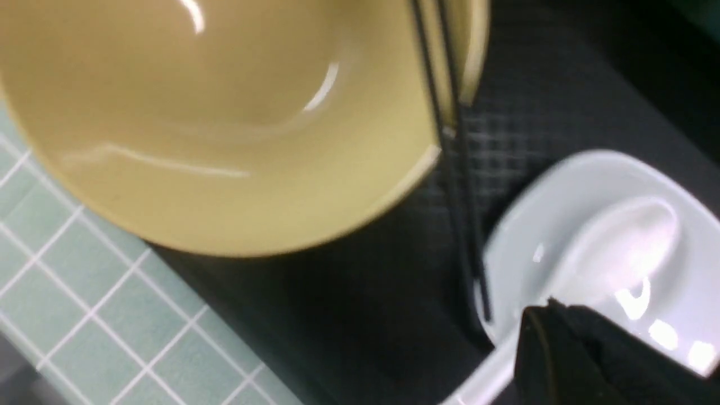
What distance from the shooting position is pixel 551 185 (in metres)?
0.273

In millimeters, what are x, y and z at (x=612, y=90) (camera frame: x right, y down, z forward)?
(140, -70, 296)

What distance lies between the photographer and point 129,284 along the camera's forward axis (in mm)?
311

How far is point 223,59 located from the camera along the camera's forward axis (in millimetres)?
304

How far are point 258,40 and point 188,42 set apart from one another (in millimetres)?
41

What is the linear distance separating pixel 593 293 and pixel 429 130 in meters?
0.135

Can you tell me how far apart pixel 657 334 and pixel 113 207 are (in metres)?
0.284

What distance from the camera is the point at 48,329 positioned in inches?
12.35

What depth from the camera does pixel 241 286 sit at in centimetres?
30.6

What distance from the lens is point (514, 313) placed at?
28.1 cm

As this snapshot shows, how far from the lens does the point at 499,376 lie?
0.265m

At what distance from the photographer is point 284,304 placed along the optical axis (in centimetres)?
30.5

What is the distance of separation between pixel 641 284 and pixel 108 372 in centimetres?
31.3

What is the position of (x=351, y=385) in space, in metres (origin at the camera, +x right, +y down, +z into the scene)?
(-0.011, 0.103, 0.302)

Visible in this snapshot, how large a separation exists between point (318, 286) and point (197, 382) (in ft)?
0.307

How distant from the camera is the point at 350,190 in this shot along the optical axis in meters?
0.243

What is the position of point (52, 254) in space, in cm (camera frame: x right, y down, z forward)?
(-19.5, 2.6, 31.4)

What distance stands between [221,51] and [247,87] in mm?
27
